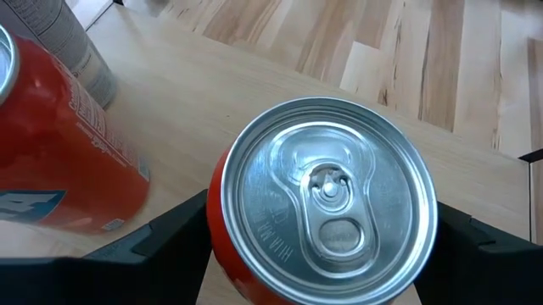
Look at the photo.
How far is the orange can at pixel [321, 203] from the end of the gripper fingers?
Approx. 0.034 m
